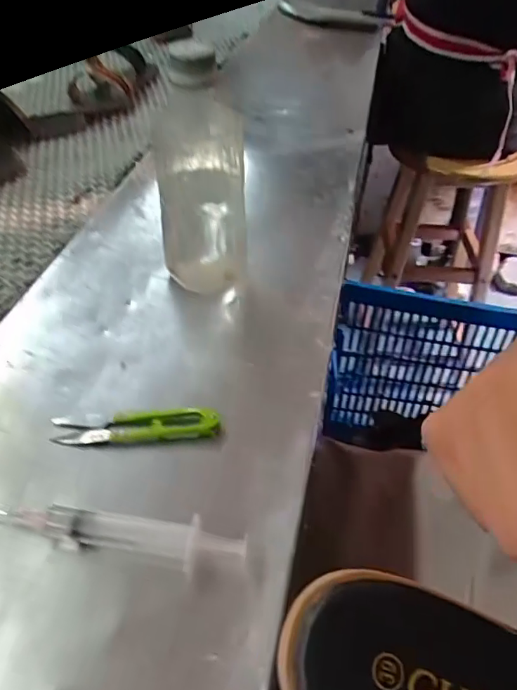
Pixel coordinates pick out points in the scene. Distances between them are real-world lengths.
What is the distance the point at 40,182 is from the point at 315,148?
13.22 inches

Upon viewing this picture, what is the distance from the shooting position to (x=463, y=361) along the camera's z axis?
1.045 metres

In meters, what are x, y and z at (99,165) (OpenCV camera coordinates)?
(-0.202, -0.228, 0.633)

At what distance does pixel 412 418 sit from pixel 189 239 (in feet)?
3.007

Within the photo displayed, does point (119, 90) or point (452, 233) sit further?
point (452, 233)

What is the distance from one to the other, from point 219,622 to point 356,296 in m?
0.848

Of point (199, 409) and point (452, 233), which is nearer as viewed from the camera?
point (199, 409)

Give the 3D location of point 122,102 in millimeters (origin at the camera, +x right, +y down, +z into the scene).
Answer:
(-203, -362, 746)

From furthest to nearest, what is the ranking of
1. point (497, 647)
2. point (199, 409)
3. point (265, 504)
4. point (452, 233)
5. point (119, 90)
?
point (452, 233) → point (119, 90) → point (199, 409) → point (265, 504) → point (497, 647)

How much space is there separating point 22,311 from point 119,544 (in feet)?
0.682

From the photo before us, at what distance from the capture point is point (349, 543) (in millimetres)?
426

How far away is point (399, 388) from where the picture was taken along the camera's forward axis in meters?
1.129

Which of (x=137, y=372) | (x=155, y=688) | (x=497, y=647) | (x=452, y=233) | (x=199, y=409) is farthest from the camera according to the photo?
(x=452, y=233)

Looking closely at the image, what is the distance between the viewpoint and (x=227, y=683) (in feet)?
0.732

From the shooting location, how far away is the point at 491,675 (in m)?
0.159

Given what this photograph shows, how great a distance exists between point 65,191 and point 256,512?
1.530 ft

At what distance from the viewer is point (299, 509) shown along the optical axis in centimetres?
28.0

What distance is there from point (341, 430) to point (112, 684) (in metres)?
0.978

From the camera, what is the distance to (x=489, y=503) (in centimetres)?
17.1

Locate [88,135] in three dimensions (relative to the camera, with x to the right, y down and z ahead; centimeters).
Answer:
(-23.7, -29.2, 69.7)

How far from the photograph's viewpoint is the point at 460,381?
3.567 feet

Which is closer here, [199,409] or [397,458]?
[199,409]

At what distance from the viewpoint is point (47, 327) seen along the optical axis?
37.0 centimetres
